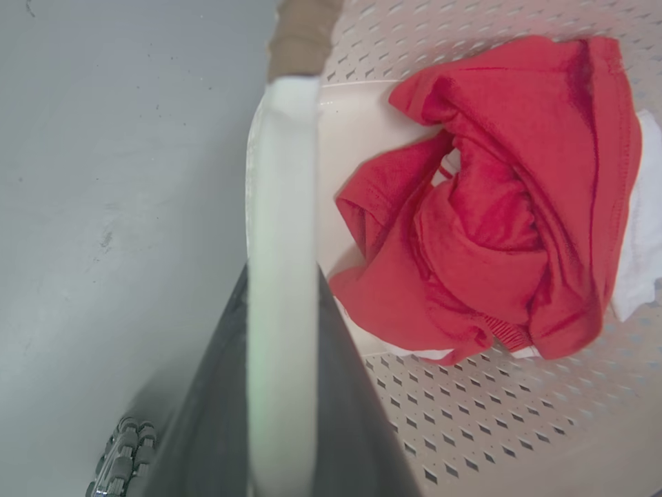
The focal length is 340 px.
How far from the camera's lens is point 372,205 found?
0.25 metres

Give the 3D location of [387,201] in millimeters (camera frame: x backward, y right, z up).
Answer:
(-246, 39, 34)

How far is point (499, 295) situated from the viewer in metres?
0.22

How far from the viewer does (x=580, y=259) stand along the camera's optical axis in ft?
0.67

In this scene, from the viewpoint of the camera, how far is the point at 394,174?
24.6 cm

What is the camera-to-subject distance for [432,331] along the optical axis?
236mm

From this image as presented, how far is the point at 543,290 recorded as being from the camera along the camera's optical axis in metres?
0.22

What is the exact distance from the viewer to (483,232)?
8.34 inches

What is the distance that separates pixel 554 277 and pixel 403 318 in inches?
3.58

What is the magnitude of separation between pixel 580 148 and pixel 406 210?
0.332 ft

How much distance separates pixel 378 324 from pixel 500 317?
0.251 ft

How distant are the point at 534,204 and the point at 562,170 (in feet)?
0.07

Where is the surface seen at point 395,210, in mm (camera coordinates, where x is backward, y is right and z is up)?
(-245, 45, 27)

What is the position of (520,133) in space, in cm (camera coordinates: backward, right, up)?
(-19.7, 10.5, 6.4)

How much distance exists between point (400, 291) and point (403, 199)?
64 millimetres

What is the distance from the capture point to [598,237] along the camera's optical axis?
200 mm

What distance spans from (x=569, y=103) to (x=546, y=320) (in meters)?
0.13

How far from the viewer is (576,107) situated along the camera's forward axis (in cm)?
20.2
